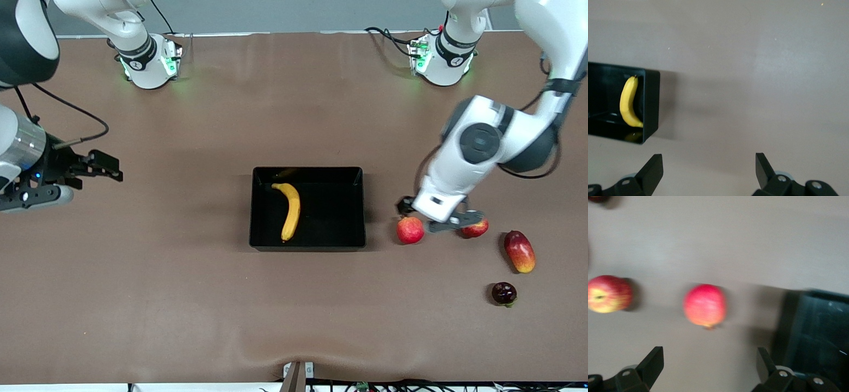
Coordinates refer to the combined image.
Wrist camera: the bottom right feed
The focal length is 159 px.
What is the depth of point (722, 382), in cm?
35.7
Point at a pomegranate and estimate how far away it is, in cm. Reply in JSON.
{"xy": [705, 304], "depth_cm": 26.7}
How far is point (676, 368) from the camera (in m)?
0.359
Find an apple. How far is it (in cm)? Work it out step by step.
Pixel: (608, 294)
Edges: (610, 275), (610, 312)
Size in the image = 312 − 275 = 37 px
Physical size ≈ 6.8 cm
Depth = focal length × physical size ÷ size in the image = 159 × 6.8 ÷ 37 = 29.2 cm
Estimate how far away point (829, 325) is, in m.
0.327
